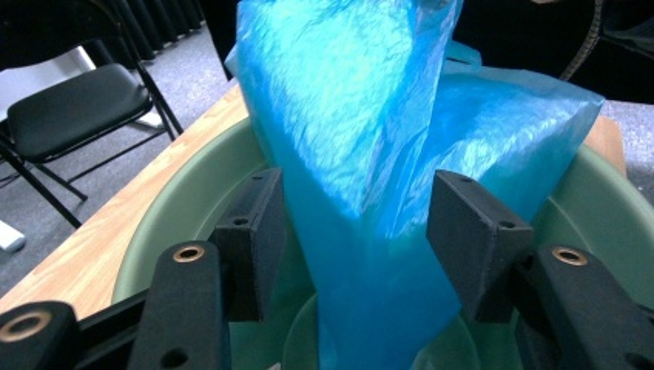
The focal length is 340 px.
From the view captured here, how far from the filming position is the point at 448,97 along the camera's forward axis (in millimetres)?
170

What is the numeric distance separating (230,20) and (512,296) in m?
1.549

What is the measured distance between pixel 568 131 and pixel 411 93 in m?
0.073

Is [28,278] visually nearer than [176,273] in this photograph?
No

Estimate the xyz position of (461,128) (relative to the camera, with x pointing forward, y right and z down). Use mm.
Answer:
(155, 62, -26)

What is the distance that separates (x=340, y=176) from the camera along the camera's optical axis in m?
0.149

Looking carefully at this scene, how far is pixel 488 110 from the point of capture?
6.25 inches

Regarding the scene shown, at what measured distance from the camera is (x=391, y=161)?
0.490 ft

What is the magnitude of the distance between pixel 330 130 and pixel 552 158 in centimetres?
10.3

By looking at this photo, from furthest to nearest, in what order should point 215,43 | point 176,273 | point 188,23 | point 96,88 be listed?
point 188,23
point 215,43
point 96,88
point 176,273

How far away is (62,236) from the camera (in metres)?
1.239

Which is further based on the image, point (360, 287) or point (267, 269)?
point (360, 287)

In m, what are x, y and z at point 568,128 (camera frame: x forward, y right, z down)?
(0.151, 0.109, -0.026)

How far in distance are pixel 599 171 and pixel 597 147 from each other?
35.1cm

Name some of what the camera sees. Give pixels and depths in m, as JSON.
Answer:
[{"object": "bin", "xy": [185, 208], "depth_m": 0.176}, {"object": "blue plastic bag", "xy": [363, 154], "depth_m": 0.150}]

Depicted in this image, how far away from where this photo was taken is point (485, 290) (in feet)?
0.252

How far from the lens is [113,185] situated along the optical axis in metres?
1.397

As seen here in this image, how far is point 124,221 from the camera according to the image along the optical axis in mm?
429
